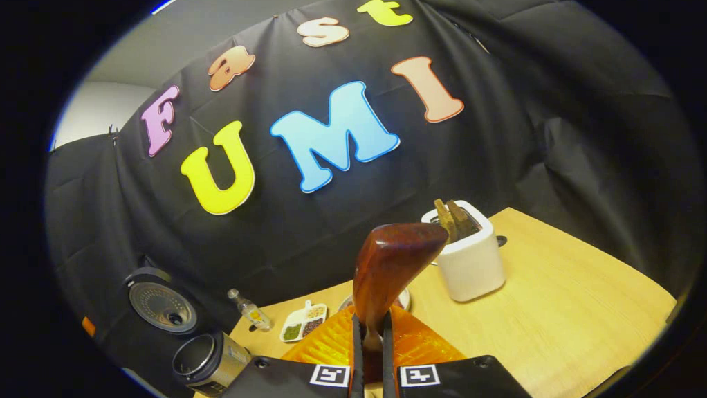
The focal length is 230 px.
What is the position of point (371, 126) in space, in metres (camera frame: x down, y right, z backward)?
(-0.276, 0.057, -0.699)

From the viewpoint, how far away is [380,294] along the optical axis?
88mm

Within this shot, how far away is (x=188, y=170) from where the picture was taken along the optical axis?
73.1cm

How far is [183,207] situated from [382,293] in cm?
98.5

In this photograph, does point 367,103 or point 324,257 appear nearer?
point 367,103

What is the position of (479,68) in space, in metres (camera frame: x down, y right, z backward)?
(-0.589, 0.467, -0.602)

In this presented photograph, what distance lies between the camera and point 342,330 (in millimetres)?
95

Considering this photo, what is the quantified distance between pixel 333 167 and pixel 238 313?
90.0 cm

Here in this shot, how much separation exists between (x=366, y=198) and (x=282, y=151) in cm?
34.6

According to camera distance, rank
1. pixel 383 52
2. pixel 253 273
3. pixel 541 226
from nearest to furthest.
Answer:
pixel 541 226 < pixel 383 52 < pixel 253 273

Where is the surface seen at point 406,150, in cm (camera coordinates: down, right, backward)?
(-18.5, 17.4, -70.8)

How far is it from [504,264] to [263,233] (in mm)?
788

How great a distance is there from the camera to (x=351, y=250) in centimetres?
78.7

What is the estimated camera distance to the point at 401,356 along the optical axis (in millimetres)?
69

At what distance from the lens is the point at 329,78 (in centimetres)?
68.1

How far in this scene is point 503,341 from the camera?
23.2 cm

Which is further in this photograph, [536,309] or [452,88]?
[452,88]

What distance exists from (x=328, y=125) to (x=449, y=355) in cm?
74.7

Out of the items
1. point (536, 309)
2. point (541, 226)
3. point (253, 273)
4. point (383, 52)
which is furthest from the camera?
point (253, 273)

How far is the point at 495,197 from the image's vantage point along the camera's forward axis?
72.2cm

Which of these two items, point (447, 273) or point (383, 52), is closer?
point (447, 273)

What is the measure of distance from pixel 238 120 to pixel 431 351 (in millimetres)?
906

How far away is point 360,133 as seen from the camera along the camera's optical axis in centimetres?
70.5
